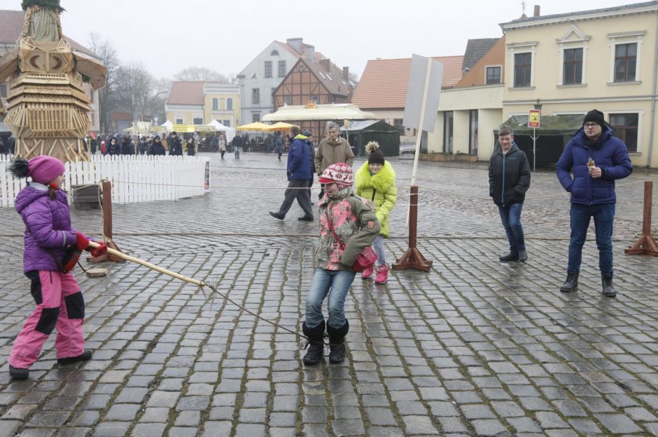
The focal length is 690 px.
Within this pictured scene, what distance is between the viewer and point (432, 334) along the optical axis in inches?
228

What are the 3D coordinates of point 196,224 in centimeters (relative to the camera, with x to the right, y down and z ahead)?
(-235, 11, 1226)

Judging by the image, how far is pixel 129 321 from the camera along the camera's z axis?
238 inches

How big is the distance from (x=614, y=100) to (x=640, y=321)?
29833 mm

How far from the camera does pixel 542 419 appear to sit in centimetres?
408

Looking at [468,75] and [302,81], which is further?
[302,81]

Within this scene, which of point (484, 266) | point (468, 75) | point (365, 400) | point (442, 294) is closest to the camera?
point (365, 400)

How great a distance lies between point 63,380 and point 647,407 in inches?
148

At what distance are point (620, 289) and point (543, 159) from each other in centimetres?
2720

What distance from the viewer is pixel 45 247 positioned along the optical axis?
15.5 feet

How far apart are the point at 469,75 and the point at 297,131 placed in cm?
3065

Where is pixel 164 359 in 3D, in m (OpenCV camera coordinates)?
(-1.21, 1.04, 5.10)

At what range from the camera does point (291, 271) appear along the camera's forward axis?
27.2 feet

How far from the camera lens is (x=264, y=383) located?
466 cm

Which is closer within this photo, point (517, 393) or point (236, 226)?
point (517, 393)

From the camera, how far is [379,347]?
17.9ft

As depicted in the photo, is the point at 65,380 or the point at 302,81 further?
the point at 302,81

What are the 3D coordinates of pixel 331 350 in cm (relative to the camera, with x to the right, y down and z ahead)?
(2, 99, 516)

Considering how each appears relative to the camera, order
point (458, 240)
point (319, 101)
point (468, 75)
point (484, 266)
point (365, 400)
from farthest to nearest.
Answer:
point (319, 101), point (468, 75), point (458, 240), point (484, 266), point (365, 400)

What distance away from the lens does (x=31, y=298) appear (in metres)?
6.83

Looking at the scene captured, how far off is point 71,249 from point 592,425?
11.8ft

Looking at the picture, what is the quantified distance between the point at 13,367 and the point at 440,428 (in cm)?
283

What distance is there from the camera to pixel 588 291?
23.9 feet
